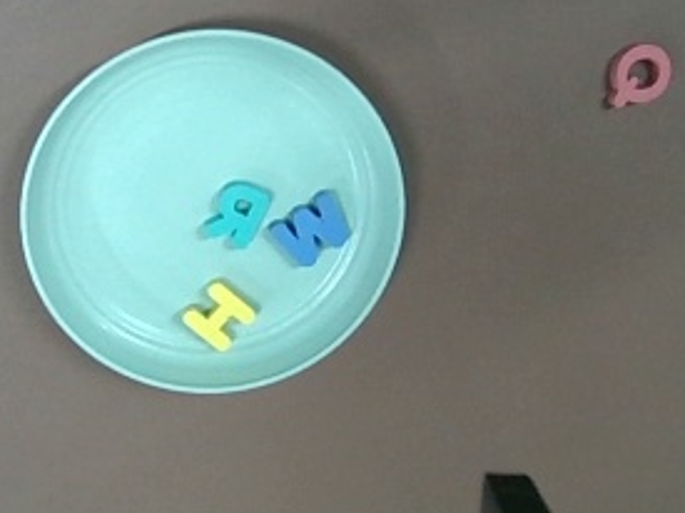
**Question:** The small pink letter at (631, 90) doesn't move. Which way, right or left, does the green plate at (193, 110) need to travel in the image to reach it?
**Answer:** Right

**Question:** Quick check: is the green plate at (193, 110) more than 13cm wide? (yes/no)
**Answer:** Yes

